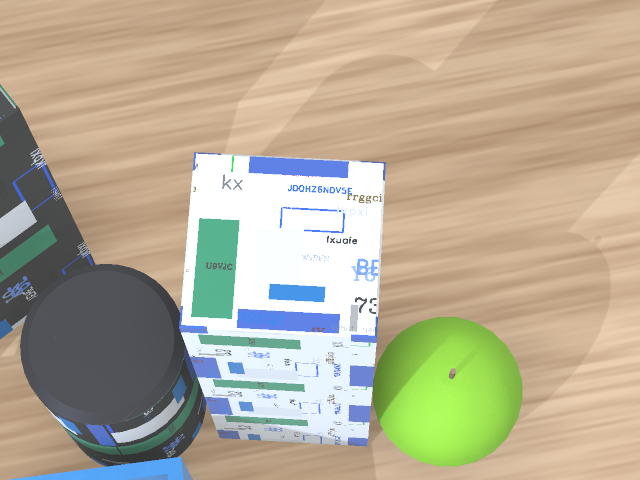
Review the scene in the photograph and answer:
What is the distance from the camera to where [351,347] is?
0.595 m

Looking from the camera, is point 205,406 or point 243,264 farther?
point 205,406

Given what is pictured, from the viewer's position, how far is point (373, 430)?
0.781 meters

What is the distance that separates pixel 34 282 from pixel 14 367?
5.1 cm

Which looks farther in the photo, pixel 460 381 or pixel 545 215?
pixel 545 215

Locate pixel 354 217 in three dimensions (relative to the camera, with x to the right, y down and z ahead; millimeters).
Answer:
(12, -8, 593)

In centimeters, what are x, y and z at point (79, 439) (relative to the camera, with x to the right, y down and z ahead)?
(-10.2, 8.5, 71.6)

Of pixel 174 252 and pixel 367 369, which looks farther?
pixel 174 252

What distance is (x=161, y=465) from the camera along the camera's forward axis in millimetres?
702

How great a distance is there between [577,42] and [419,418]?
22.4 centimetres

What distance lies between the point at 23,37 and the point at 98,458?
22.3 cm

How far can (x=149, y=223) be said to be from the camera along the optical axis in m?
0.812

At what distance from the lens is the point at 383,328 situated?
2.611 ft

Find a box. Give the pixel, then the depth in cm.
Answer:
(284, 294), 58.5 cm

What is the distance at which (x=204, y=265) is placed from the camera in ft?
1.929

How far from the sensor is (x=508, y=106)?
0.828 meters

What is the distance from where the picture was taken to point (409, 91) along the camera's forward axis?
2.727ft

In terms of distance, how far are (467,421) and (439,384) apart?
2.0 cm
